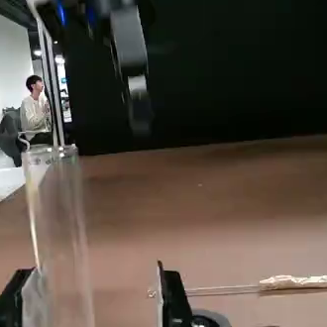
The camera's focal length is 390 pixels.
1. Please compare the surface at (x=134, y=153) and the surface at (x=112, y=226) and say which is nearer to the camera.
The surface at (x=112, y=226).
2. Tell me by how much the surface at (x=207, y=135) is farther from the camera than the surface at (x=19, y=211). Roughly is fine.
0.6 m.
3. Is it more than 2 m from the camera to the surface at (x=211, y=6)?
No.
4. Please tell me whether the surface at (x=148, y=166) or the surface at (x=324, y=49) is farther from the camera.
The surface at (x=324, y=49).
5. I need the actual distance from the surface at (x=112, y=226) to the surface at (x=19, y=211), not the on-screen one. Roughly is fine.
0.2 m.
